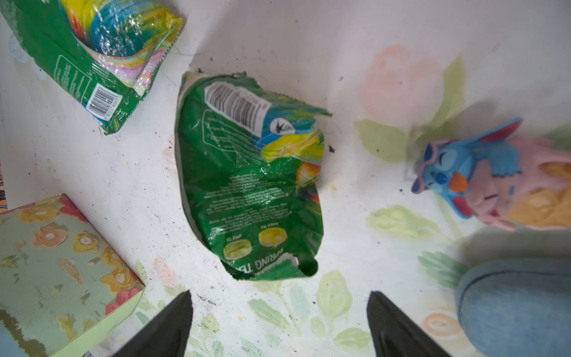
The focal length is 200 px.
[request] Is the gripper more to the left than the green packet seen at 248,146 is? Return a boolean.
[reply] False
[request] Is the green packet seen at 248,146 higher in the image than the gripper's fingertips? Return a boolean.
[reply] True.
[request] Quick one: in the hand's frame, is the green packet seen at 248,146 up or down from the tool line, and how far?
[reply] Move 58 mm up.
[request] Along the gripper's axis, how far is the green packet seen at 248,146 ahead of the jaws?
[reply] Looks like 44 mm.
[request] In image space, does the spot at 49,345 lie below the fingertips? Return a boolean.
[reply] True.
